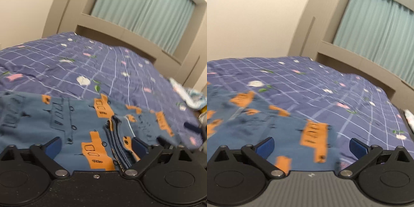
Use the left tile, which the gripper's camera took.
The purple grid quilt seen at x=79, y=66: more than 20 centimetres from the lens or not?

yep

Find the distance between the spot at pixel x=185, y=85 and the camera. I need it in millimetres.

That's 1867 millimetres.

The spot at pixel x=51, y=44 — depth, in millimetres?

The spot at pixel x=51, y=44 sits about 538 millimetres away.

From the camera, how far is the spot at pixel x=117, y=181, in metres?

That's 0.052 metres.

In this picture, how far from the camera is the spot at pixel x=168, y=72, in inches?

About 70.6 inches from the camera.

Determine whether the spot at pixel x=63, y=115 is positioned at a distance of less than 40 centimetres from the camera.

yep

